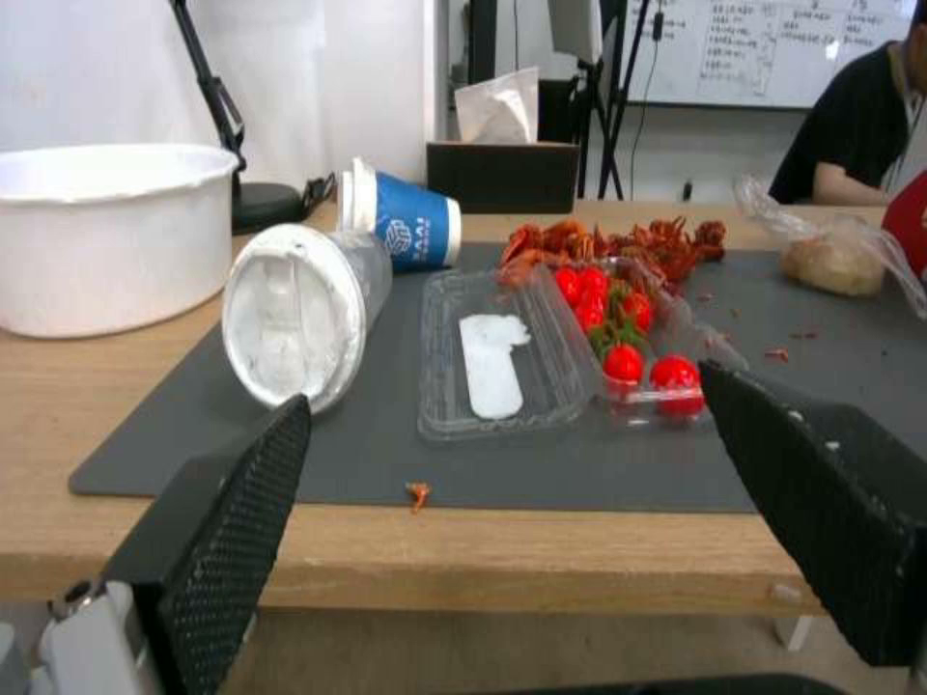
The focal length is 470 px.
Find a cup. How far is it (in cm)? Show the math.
Pixel: (307, 291)
Edge pixels: (223, 307), (369, 327)
Size in pixels = √((369 - 223)² + (327 - 307)²) = 147 px
True size ≈ 8.6 cm
Depth = focal length · true size / size in pixels = 470 · 8.6 / 147 = 27.5 cm
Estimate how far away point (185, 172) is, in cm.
51.8
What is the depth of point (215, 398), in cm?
31.9
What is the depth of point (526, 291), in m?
0.433
